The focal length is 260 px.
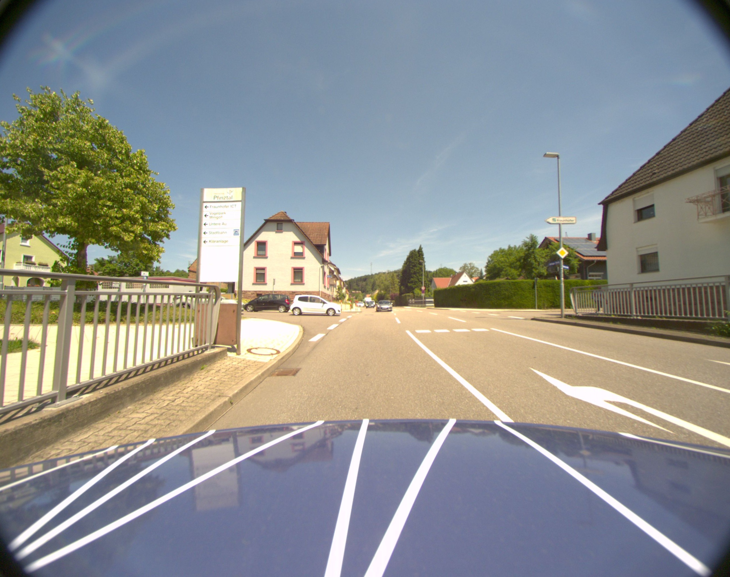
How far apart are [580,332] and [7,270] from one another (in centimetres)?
5764

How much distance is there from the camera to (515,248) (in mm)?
70958

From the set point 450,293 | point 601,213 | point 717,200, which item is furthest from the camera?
point 450,293

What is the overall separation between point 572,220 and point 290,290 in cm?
2346

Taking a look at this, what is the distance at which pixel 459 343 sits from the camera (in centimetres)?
834

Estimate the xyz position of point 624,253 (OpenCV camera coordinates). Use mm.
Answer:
(14863, -2169, 14763)

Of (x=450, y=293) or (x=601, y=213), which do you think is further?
(x=450, y=293)

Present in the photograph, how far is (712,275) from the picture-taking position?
36.6 ft

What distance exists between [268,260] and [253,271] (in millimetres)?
1950

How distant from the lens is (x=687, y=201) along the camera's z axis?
12.0 metres

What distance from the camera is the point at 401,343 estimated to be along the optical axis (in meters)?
8.72

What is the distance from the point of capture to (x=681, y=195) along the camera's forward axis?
12196mm

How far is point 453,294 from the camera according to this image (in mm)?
31334

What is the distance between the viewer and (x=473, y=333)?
1039 centimetres

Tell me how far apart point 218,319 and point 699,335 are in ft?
42.1

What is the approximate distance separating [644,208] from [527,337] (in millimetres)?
12111

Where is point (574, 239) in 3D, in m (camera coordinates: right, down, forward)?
(26.14, -6.47, 32.19)

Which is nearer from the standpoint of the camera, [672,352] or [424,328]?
[672,352]

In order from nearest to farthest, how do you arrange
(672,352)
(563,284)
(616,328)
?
(672,352) → (616,328) → (563,284)

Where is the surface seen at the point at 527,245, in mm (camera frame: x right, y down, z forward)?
(17978, -5139, 28592)

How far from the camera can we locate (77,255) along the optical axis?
9654mm

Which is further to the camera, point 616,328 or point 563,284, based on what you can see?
point 563,284

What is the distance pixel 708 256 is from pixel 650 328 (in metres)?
6.65
